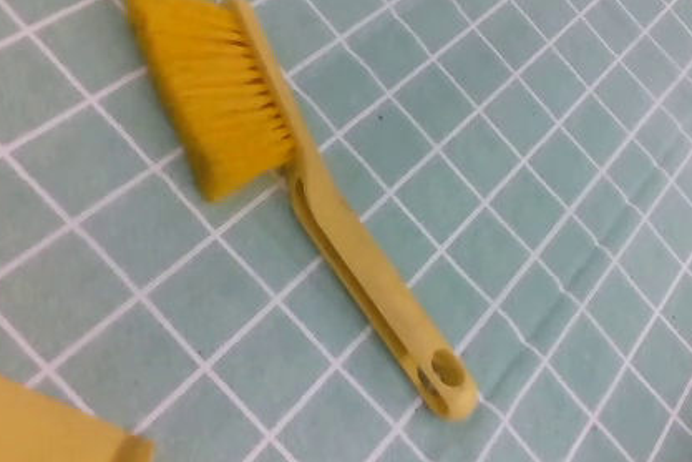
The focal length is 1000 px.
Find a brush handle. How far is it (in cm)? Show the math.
Location: (447, 386)
Edge pixels: (294, 165), (466, 416)
Apparent size = sqrt((466 - 294)^2 + (416 - 165)^2) = 304 px
True size ≈ 14.0 cm
Depth = focal length * true size / apparent size = 1000 * 14.0 / 304 = 46.1 cm
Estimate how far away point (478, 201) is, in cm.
54.1
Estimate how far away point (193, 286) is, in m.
0.426
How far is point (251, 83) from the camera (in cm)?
47.2
